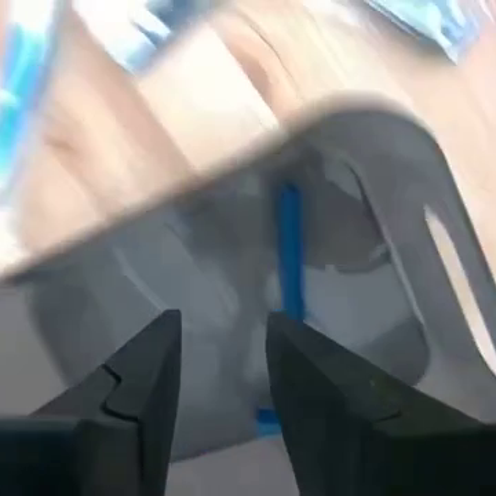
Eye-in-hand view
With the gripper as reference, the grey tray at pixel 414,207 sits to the right.
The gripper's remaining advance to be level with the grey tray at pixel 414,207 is 3.4 inches.
